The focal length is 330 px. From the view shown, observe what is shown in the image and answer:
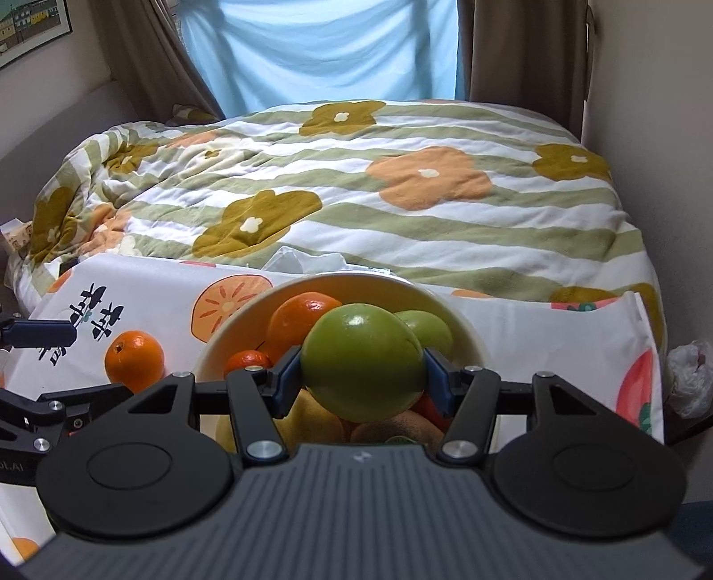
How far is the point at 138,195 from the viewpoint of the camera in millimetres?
934

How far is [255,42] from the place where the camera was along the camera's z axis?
4.020ft

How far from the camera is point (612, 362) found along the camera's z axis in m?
0.19

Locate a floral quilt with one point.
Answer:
(401,214)

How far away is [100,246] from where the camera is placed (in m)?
0.78

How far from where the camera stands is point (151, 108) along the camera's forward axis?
139.4 centimetres

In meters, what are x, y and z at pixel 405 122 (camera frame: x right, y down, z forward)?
(0.137, -0.459, 0.936)

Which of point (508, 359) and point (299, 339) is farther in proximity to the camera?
point (508, 359)

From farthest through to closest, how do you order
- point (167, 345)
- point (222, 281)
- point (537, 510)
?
1. point (222, 281)
2. point (167, 345)
3. point (537, 510)

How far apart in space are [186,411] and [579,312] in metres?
0.28

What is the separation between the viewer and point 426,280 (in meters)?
0.53

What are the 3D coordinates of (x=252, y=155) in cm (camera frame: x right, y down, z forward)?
(-34.0, -37.5, 96.8)

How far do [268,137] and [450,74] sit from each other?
838 millimetres

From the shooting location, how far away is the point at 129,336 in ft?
0.74

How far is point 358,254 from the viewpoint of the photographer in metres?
0.58

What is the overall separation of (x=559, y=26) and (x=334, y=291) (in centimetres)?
130.8

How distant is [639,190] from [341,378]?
102.4 cm

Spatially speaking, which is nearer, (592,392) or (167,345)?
(592,392)
